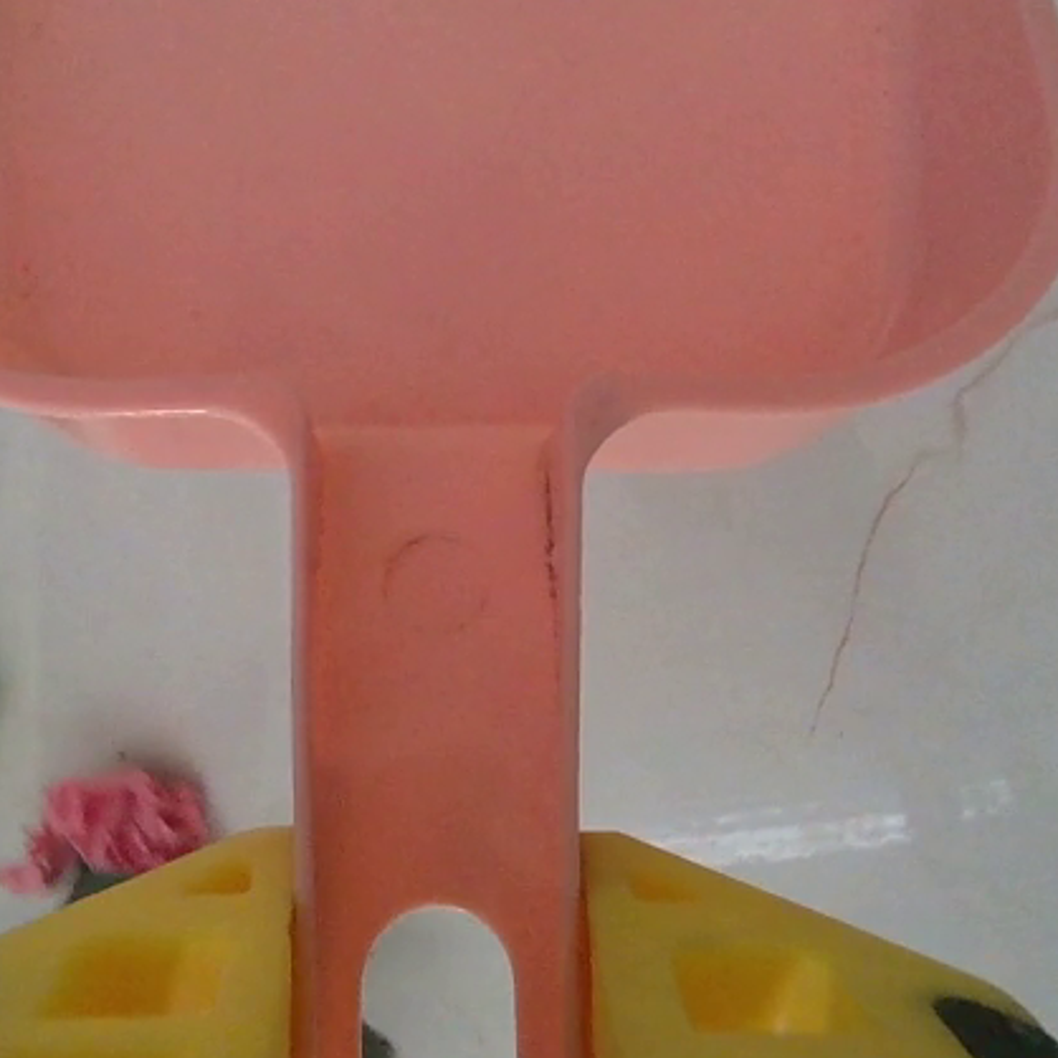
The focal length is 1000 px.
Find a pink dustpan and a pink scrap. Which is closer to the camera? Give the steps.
Pink dustpan: pixel (439, 175), depth ≈ 12.7 cm
Pink scrap: pixel (110, 821), depth ≈ 31.0 cm
Compare the depths: 12.7 < 31.0
Closer: pink dustpan
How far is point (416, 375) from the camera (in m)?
0.125
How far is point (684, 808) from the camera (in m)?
0.258
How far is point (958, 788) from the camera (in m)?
0.237
